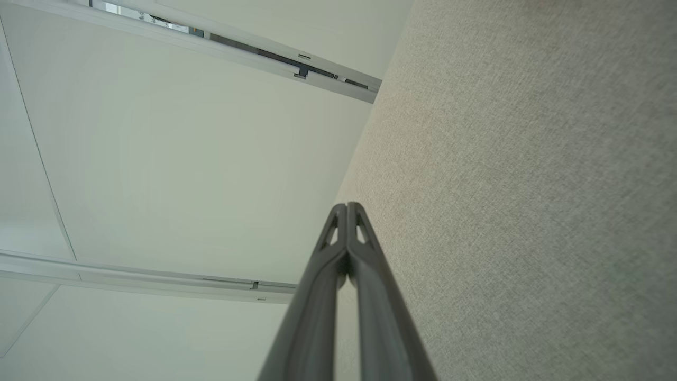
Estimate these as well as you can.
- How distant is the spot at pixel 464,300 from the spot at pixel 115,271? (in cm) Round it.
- Looks like 141 cm.
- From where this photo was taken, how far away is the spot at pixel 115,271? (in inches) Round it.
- Close to 43 in.
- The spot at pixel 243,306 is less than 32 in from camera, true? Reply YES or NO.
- NO.
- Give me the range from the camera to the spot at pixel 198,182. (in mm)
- The spot at pixel 198,182 sits about 932 mm away.
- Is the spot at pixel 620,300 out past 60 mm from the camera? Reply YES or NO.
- YES.
